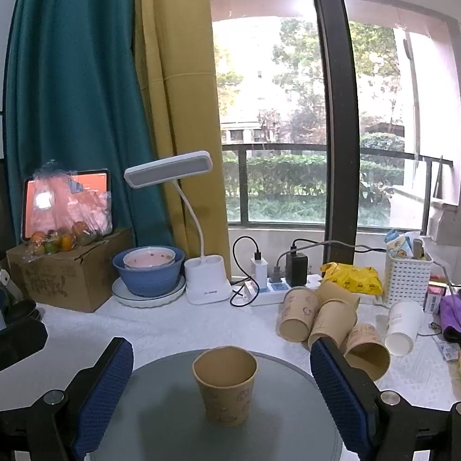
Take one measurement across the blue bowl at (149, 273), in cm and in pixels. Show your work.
Actual span ≈ 13.5 cm
Edges: (118, 273), (180, 271)
Apparent span = √((180 - 118)² + (273 - 271)²) = 62 px
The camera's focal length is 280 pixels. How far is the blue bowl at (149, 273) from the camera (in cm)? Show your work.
Distance = focal length × actual span / apparent span = 280 × 13.5 / 62 = 61.0 cm
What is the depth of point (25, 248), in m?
0.578
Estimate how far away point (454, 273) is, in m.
1.742
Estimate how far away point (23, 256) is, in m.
0.503
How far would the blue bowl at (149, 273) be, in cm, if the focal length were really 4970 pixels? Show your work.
Distance = focal length × actual span / apparent span = 4970 × 13.5 / 62 = 1082.2 cm
